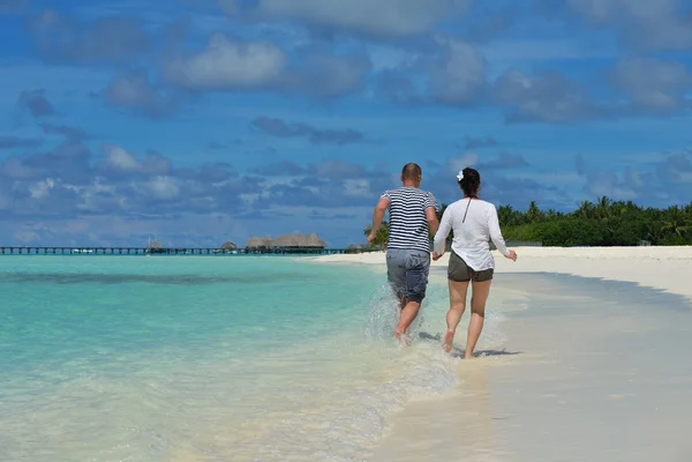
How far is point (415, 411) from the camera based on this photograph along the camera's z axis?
19.6 ft

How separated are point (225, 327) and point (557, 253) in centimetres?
5871

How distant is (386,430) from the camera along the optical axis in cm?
540

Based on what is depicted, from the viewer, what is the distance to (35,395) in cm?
754

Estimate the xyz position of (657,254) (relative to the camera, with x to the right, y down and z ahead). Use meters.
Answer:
(22.19, 1.68, 59.31)

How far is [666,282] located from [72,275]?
38043 millimetres

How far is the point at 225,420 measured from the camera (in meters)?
6.05

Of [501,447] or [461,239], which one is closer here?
[501,447]

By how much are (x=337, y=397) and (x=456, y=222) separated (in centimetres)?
247

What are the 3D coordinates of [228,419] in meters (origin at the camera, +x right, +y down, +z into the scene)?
(-0.86, 1.38, 6.09)

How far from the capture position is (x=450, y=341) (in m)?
8.87

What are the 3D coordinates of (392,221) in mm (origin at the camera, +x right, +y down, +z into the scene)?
(507, -106, 9055)

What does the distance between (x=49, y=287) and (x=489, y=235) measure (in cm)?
2855

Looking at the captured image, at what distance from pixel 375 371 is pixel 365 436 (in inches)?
114

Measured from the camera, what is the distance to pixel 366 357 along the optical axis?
9.20 metres

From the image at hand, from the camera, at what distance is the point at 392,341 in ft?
32.1

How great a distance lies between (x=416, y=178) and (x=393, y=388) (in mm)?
2898

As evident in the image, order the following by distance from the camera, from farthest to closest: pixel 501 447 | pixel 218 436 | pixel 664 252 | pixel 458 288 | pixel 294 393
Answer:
1. pixel 664 252
2. pixel 458 288
3. pixel 294 393
4. pixel 218 436
5. pixel 501 447

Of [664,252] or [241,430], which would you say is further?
[664,252]

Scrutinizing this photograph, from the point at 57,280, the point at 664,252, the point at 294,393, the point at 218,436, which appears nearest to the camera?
the point at 218,436

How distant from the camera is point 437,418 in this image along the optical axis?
18.4ft

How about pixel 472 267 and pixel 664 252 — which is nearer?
pixel 472 267

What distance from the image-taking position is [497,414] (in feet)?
18.4
